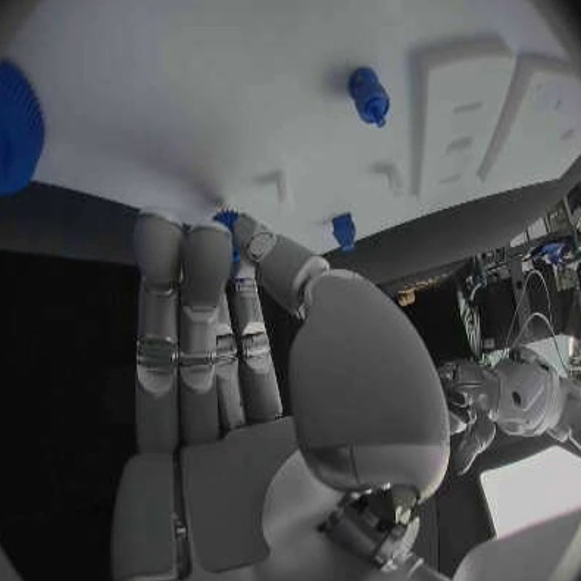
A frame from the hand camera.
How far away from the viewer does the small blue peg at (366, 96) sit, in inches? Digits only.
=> 2.4
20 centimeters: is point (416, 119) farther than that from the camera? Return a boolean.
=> false
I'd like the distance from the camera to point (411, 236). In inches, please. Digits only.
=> 10.3
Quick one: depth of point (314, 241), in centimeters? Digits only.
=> 22.0
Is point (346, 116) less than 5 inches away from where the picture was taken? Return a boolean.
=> true
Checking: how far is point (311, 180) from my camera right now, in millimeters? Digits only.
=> 125
